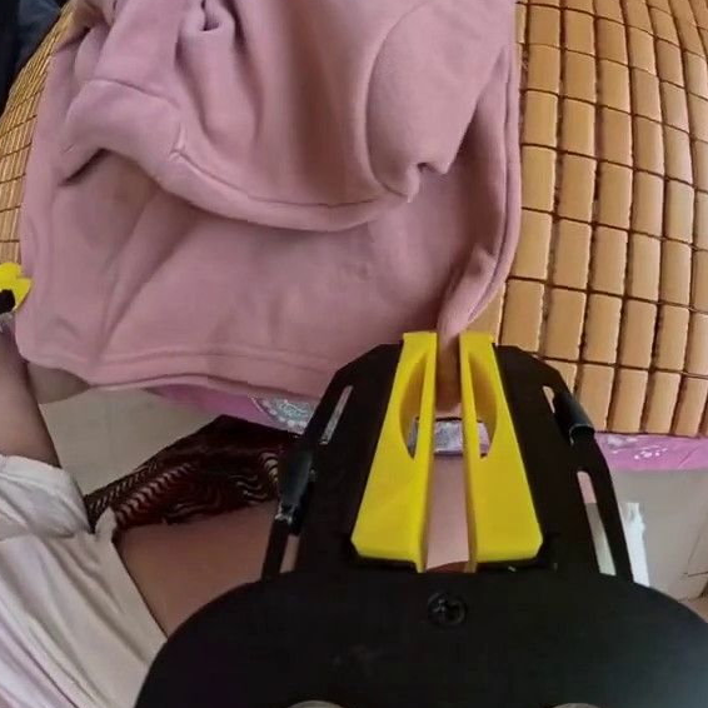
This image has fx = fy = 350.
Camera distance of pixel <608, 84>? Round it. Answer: Approximately 5 in.
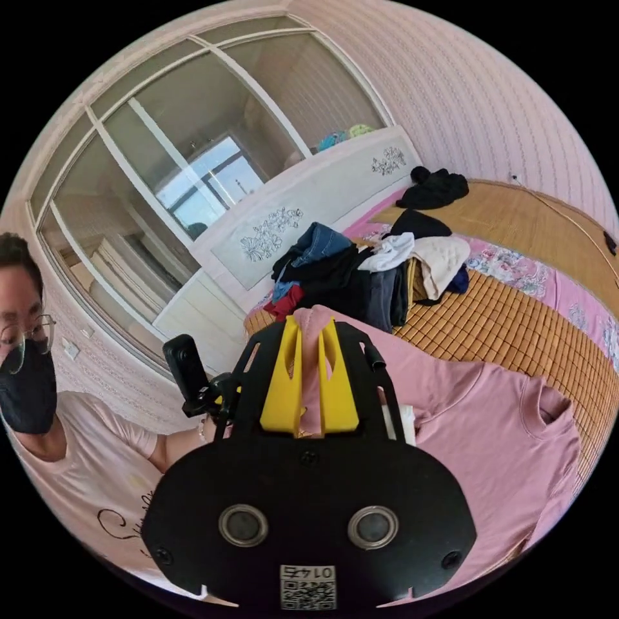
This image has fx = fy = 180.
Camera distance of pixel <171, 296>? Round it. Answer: Approximately 47 in.
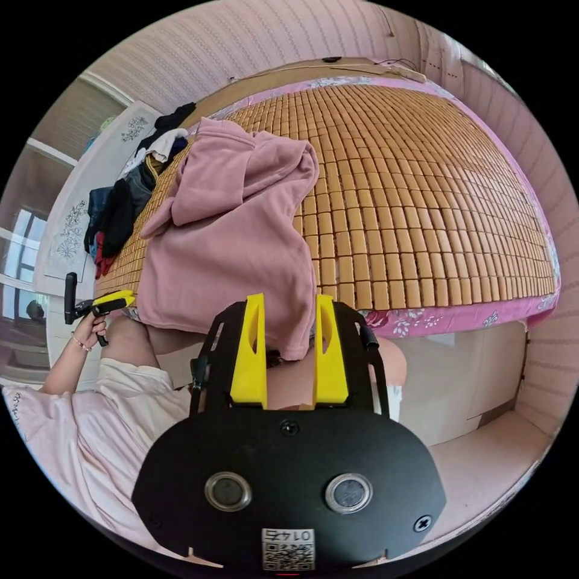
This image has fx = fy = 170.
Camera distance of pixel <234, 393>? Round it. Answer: Approximately 2 in.
